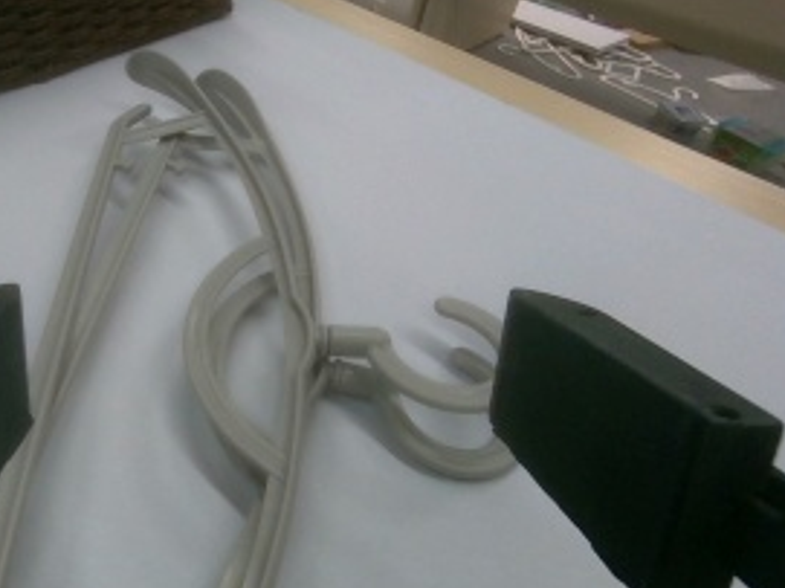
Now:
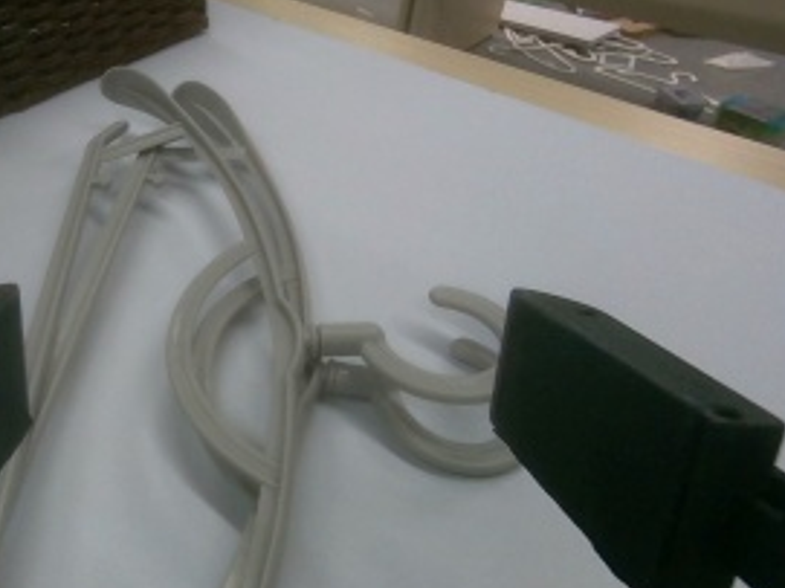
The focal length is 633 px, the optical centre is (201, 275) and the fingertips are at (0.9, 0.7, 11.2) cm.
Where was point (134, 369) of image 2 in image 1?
[150, 353]
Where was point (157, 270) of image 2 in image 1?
[175, 257]
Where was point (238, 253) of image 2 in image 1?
[255, 247]
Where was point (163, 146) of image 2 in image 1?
[185, 132]
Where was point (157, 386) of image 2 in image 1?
[171, 371]
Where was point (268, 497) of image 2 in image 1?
[275, 487]
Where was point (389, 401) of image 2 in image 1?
[390, 403]
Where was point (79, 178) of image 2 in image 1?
[102, 158]
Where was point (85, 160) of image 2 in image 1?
[108, 141]
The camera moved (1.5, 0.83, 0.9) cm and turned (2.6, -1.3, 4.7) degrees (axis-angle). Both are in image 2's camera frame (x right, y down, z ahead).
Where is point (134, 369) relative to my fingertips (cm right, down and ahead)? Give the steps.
Match in image 1: (150, 353)
Lens distortion: small
Corrected for the turn = (150, 353) rotated by (-2.6, 1.3, -4.7) degrees = (172, 386)
Disparity in x = 172 - 134 = 38 px
Pixels from centre = 172 - 201 = -29 px
Depth = (focal length × move right - pixels from centre × move ahead) / disparity = (633 × 1.5 - (-29) × 0.9) / 38 = (949.5 - (-26.1)) / 38 = 975.6 / 38 = 25.7 cm
Right of the camera = (x - centre x) × depth / focal length = (134 - 201) × 25.7 / 633 = -2.7 cm
Down from the camera = (y - centre y) × depth / focal length = (369 - 275) × 25.7 / 633 = 3.8 cm
Offset = (right, down, depth) - fingertips = (-2.7, 3.8, 25.7) - (0.9, 0.7, 11.2) = (-3.6, 3.1, 14.5) cm
Would closing now pinch that exact spot? no
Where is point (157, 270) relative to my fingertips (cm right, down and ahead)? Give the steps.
Match in image 1: (175, 257)
Lens distortion: small
Corrected for the turn = (175, 257) rotated by (-2.6, 1.3, -4.7) degrees = (189, 287)
Disparity in x = 189 - 157 = 32 px
Pixels from centre = 189 - 201 = -12 px
Depth = (focal length × move right - pixels from centre × move ahead) / disparity = (633 × 1.5 - (-12) × 0.9) / 32 = (949.5 - (-10.8)) / 32 = 960.3 / 32 = 30.0 cm
Right of the camera = (x - centre x) × depth / focal length = (157 - 201) × 30.0 / 633 = -2.1 cm
Down from the camera = (y - centre y) × depth / focal length = (270 - 275) × 30.0 / 633 = -0.2 cm
Offset = (right, down, depth) - fingertips = (-2.1, -0.2, 30.0) - (0.9, 0.7, 11.2) = (-3.0, -0.9, 18.8) cm
Would closing now pinch that exact spot? no
